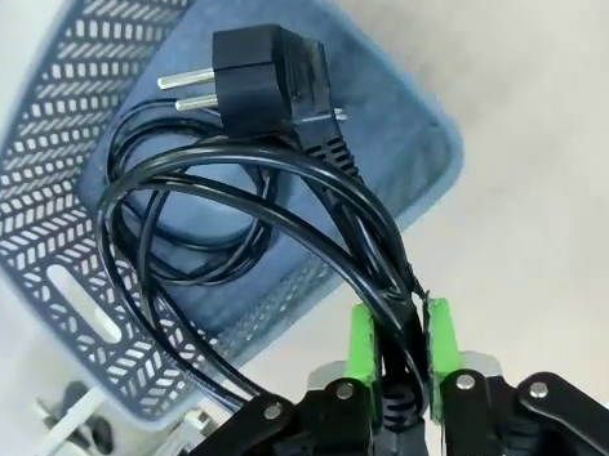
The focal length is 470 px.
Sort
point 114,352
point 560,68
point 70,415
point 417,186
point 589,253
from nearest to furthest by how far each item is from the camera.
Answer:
point 417,186 < point 560,68 < point 589,253 < point 114,352 < point 70,415

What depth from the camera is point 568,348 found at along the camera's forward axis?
1.106 ft

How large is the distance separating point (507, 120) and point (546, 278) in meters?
0.12

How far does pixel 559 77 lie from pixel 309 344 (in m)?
0.29

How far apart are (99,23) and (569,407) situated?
0.31 m

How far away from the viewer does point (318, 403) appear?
0.11 meters

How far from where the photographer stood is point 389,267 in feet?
0.43

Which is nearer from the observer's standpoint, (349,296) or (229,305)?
(349,296)

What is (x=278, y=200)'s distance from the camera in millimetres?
351

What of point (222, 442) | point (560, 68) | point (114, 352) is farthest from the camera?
point (114, 352)

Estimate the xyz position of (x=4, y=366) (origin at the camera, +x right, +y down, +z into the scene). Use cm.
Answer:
(-162.1, 77.4, 210.7)

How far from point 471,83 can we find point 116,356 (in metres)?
0.33

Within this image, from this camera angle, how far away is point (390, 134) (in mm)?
320

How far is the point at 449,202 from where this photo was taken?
329mm

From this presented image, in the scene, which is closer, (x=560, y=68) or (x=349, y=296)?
(x=560, y=68)

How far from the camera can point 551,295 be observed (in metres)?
0.33

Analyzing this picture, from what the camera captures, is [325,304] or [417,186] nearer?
[417,186]

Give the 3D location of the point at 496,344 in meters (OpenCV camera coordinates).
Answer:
(0.156, 0.097, 0.354)

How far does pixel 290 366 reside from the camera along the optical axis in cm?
41.6

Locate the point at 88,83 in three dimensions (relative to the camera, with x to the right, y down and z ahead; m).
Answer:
(-0.158, -0.104, 0.305)

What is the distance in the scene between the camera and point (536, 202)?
31.0 cm

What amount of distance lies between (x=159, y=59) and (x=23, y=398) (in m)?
2.54

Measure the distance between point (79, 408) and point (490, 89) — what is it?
150.4 centimetres
